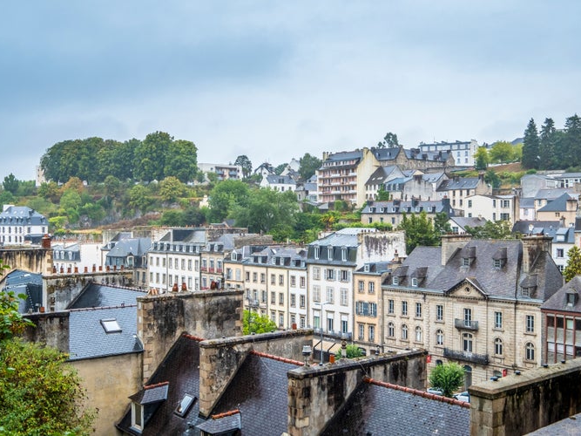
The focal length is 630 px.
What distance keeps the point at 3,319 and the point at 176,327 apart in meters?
7.72

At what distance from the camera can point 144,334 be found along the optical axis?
18.6m

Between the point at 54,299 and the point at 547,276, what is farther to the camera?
the point at 547,276

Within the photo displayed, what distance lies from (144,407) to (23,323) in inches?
233

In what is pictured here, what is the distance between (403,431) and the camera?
1263 centimetres

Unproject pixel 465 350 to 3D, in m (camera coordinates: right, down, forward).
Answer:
(13.23, 9.97, 47.18)

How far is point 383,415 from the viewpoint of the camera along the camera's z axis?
13.2 metres

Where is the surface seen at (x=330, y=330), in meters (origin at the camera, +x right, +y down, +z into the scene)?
(3.70, 10.32, 57.78)

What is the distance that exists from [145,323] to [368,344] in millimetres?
38017

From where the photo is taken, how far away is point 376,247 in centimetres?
5760

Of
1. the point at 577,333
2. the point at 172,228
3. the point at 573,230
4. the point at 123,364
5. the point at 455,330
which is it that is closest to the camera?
the point at 123,364

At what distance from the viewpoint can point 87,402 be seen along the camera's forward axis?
58.2ft

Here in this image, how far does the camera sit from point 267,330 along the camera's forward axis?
4986 centimetres

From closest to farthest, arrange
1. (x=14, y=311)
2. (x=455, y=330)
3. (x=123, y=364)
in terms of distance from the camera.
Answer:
(x=14, y=311) → (x=123, y=364) → (x=455, y=330)

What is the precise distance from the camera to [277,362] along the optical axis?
15947mm

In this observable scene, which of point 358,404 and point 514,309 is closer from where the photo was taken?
point 358,404

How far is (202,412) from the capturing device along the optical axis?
15.9m

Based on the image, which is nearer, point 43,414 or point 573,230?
point 43,414

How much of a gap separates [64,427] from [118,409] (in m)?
4.24

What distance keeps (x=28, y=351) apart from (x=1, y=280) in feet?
60.2

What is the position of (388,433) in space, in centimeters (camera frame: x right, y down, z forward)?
(201, 440, 1277)

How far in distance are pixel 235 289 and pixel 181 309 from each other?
7.66 ft

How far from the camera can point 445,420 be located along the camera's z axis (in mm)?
12308
